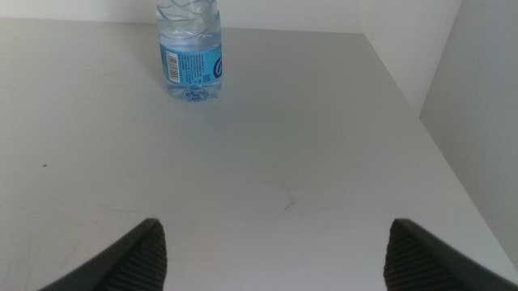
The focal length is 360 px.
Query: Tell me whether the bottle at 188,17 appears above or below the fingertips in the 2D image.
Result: Above
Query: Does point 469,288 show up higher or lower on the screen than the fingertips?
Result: Lower
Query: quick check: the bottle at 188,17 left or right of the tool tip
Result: Left
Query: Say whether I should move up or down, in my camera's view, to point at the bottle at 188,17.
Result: Up
